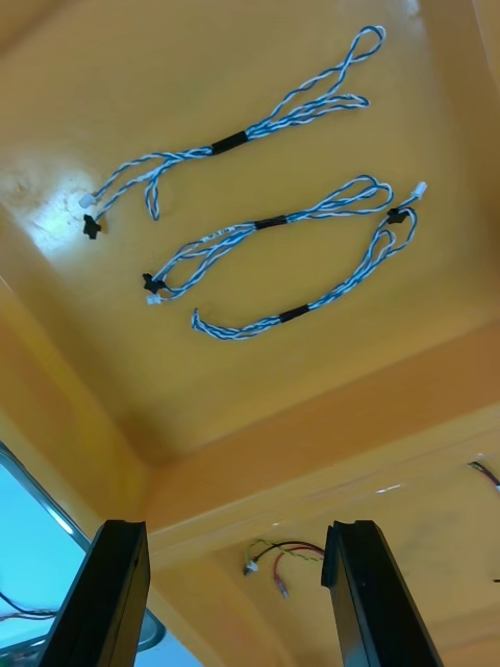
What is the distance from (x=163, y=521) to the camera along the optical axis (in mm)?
260

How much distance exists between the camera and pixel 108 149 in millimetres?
226

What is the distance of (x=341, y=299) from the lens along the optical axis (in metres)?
0.255

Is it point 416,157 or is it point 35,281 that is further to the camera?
point 35,281

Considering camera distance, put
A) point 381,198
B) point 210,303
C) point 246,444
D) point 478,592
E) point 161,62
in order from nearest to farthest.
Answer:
point 161,62
point 381,198
point 210,303
point 246,444
point 478,592

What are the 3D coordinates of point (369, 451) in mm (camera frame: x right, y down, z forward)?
(70, 65, 225)

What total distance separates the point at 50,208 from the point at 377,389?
0.752ft

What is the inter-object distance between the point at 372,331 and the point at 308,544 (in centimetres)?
19.5

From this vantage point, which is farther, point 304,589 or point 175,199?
point 304,589

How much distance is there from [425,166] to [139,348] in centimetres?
20.4

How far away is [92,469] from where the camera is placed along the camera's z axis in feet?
0.873

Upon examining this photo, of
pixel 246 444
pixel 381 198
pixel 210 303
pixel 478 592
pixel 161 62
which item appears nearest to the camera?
pixel 161 62

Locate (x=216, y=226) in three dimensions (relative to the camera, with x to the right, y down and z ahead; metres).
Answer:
(-0.015, -0.062, 0.240)

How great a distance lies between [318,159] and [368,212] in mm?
40

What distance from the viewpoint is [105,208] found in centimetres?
23.9

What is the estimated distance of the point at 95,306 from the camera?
10.47 inches

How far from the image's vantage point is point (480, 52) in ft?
0.650

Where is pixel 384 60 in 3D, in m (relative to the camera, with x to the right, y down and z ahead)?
(0.072, -0.137, 0.204)

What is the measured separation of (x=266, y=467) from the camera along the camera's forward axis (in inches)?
10.03

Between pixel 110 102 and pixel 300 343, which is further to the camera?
pixel 300 343

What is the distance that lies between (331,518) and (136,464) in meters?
0.160

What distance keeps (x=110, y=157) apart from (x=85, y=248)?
0.056 m

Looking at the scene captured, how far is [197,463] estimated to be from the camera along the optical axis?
0.962 feet
